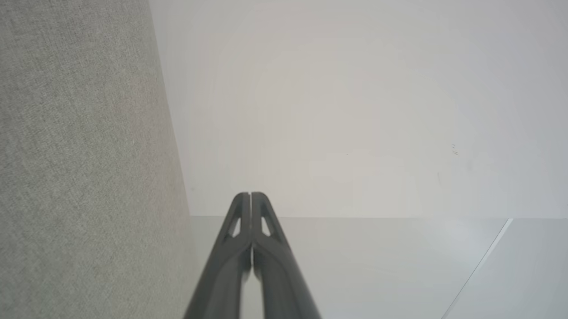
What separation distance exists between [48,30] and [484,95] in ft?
2.114

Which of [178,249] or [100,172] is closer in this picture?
[100,172]

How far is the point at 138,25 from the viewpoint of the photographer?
0.892ft

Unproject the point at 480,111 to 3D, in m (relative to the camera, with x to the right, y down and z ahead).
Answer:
(0.374, -0.093, 0.550)

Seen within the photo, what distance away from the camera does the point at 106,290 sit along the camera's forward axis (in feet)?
0.703

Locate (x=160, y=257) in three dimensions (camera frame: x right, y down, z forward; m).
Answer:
(-0.159, 0.128, 0.340)

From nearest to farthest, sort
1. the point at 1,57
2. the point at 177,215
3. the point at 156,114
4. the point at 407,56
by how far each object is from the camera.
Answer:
the point at 1,57, the point at 156,114, the point at 177,215, the point at 407,56

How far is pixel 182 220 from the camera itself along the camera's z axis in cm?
43.9

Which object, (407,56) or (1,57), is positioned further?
(407,56)

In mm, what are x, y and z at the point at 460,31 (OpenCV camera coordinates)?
(300, -218, 480)

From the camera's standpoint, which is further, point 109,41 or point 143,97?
point 143,97

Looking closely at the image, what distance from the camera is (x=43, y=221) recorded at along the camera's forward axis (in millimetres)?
147

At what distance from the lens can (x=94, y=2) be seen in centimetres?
19.0

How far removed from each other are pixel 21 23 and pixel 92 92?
6.8cm

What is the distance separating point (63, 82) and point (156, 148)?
0.163 meters

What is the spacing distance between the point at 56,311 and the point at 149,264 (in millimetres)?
142

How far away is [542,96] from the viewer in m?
0.536

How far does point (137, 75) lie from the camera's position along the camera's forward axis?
0.878 ft

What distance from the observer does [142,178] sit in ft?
0.914

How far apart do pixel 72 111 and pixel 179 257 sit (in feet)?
1.055

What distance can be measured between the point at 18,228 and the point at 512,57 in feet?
2.262

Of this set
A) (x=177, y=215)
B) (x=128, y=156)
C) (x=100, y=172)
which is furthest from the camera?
(x=177, y=215)

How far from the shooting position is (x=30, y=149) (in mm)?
136
